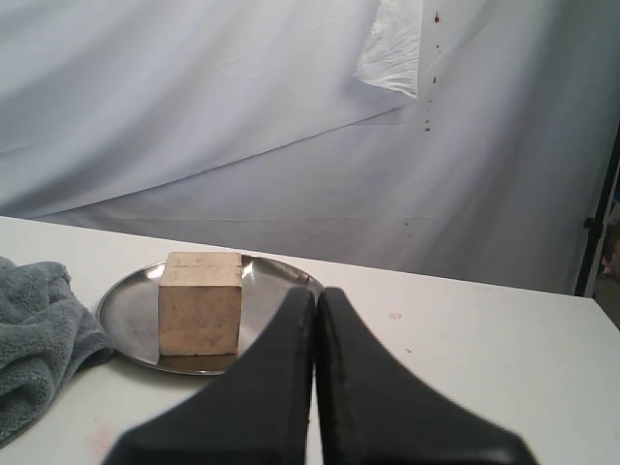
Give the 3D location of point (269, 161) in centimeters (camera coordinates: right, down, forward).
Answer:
(-10.3, -13.6, 124.6)

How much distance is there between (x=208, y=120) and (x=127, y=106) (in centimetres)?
20.4

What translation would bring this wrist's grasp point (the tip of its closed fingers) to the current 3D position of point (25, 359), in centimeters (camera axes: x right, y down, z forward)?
(-22.2, 8.0, 25.5)

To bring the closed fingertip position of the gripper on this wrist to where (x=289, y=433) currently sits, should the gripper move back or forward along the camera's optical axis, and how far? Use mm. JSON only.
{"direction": "back", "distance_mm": 64}

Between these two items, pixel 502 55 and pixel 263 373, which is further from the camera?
pixel 502 55

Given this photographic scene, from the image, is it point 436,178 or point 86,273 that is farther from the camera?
point 436,178

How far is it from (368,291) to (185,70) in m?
0.793

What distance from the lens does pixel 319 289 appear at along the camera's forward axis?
0.610 metres

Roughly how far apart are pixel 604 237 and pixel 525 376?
2.750 feet

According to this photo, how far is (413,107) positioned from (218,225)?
1.975ft

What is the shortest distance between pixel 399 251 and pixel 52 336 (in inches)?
39.92

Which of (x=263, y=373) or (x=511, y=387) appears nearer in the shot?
(x=263, y=373)

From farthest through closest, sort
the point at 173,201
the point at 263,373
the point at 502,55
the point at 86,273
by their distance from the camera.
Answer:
1. the point at 173,201
2. the point at 502,55
3. the point at 86,273
4. the point at 263,373

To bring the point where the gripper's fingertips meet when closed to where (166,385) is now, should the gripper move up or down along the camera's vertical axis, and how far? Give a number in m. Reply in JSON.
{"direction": "down", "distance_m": 0.123}

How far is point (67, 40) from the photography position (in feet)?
3.777

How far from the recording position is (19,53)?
1.164 m

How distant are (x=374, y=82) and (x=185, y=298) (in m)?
0.824

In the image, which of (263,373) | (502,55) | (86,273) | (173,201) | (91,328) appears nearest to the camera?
(263,373)

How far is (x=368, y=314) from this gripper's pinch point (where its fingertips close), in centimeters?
48.4

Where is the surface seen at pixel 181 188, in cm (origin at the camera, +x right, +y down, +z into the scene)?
(-34.3, -6.7, 128.7)

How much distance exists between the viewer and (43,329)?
39.4cm

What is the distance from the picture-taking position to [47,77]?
1182mm

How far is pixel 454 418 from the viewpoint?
0.202ft

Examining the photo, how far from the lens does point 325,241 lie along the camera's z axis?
131.3 centimetres

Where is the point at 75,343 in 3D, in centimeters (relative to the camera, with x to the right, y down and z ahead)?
(-20.9, 11.7, 43.1)

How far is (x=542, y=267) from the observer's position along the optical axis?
1.279 m

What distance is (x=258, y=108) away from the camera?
120.1cm
